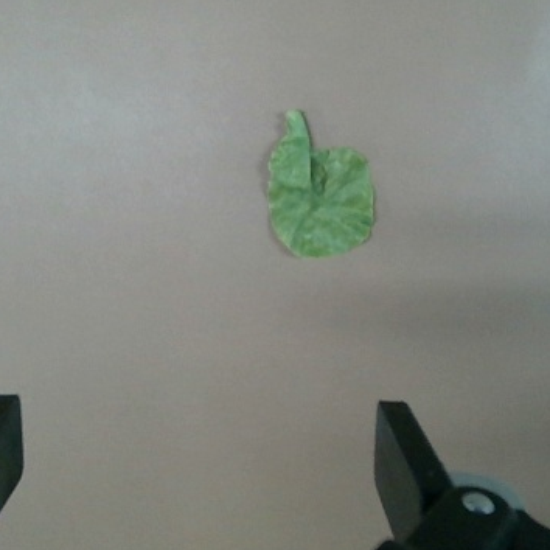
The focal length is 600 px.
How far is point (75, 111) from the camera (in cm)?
61.9
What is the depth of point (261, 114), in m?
0.609
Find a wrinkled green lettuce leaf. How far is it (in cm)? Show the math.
Pixel: (320, 191)
Endpoints: (269, 184), (372, 184)
Apparent size = 372 − 269 = 103 px
Actual size ≈ 10.2 cm
Distance from the camera = focal length × actual size / apparent size = 600 × 10.2 / 103 = 59.4 cm
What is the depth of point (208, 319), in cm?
62.3
